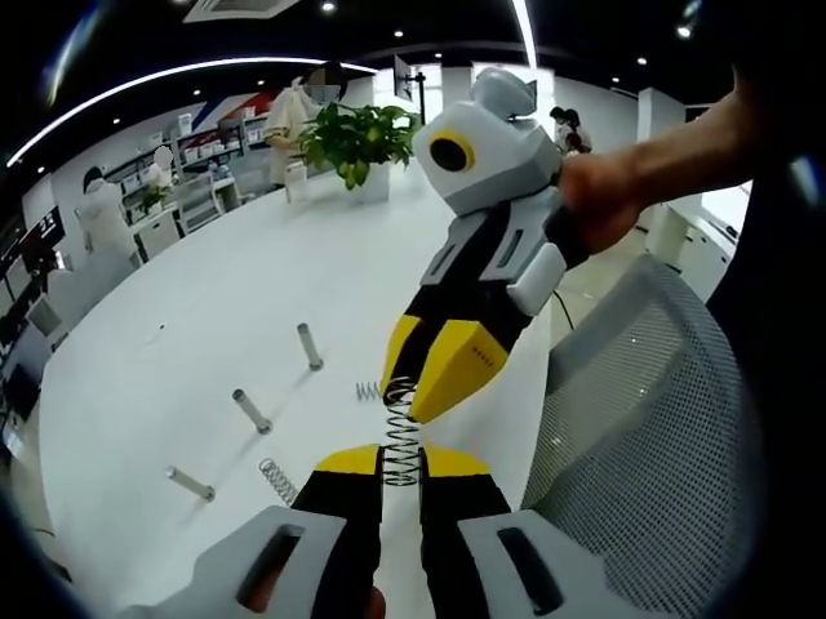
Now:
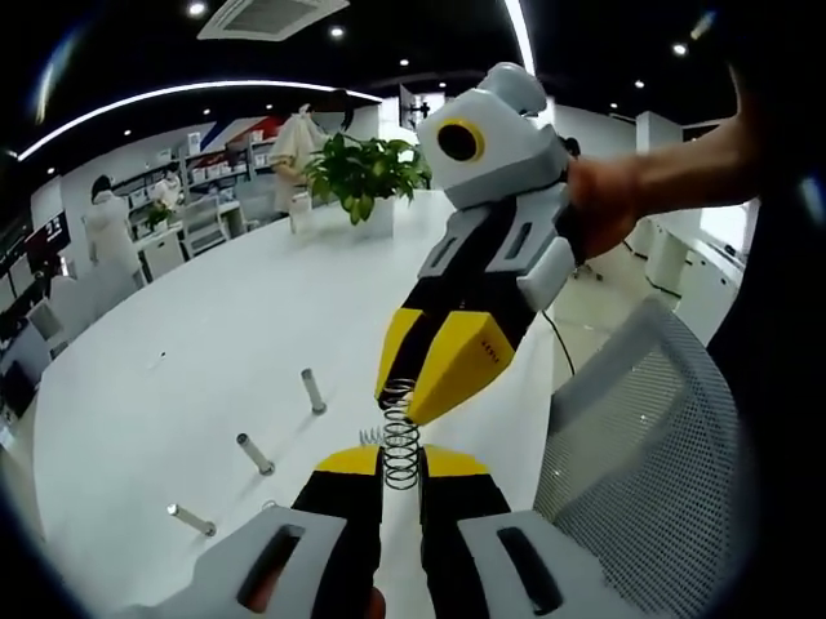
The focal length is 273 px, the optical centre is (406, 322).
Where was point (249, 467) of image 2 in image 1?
[247, 425]
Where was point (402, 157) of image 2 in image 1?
[397, 124]
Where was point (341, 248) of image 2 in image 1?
[336, 213]
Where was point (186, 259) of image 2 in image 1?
[181, 236]
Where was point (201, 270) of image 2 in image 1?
[197, 245]
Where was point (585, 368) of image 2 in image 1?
[584, 323]
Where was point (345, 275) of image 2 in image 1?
[341, 238]
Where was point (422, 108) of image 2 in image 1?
[418, 78]
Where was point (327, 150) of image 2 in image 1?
[320, 119]
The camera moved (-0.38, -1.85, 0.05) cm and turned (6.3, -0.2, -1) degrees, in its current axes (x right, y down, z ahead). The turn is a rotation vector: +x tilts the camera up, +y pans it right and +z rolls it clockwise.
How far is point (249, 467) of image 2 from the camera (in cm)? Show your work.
Match in image 1: (247, 425)
Lens distortion: too large to triangulate
Depth by eye ≈ 21.4 cm
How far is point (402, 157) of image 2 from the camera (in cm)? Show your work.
Match in image 1: (397, 124)
Lens distortion: too large to triangulate
Depth by eye ≈ 65.3 cm
